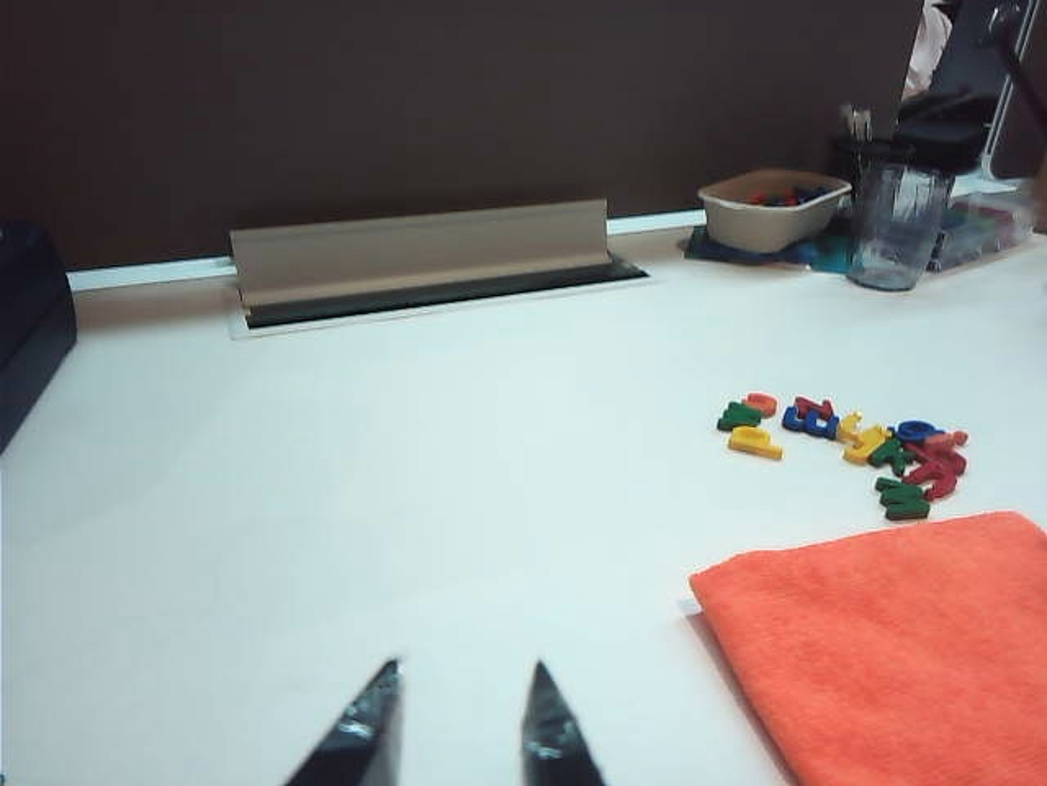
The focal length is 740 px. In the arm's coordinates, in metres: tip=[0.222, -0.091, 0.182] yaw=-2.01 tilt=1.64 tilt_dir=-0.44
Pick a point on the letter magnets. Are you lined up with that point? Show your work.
Letter magnets: at (853, 454)
Going straight down, the gripper lands: below the picture
Offset right in the picture ≈ 0.189 m
Offset up in the picture ≈ 0.321 m
Picture right, in the arm's axes = (cos(yaw), sin(yaw)) = (cos(-2.01), sin(-2.01)) = (-0.425, -0.905)
Picture up, in the arm's axes = (-sin(yaw), cos(yaw)) = (0.905, -0.425)
Move = offset right · picture right + offset up · picture up = 0.189 · (-0.425, -0.905) + 0.321 · (0.905, -0.425) = (0.210, -0.307) m
Target = tip + move = (0.222, -0.091) + (0.210, -0.307) = (0.432, -0.398) m
Distance to move = √(0.210² + (-0.307)²) = 0.372 m
Lined up (within 0.02 m)? 0.372 ≥ 0.02, so no
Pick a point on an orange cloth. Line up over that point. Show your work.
Orange cloth: at (900, 641)
Going straight down, the gripper lands: below the picture
Offset right in the picture ≈ 0.149 m
Offset up in the picture ≈ 0.163 m
Picture right, in the arm's axes = (cos(yaw), sin(yaw)) = (cos(-2.01), sin(-2.01)) = (-0.425, -0.905)
Picture up, in the arm's axes = (-sin(yaw), cos(yaw)) = (0.905, -0.425)
Move = offset right · picture right + offset up · picture up = 0.149 · (-0.425, -0.905) + 0.163 · (0.905, -0.425) = (0.084, -0.204) m
Target = tip + move = (0.222, -0.091) + (0.084, -0.204) = (0.306, -0.295) m
Distance to move = √(0.084² + (-0.204)²) = 0.221 m
Lined up already (within 0.02 m)? 0.221 ≥ 0.02, so no
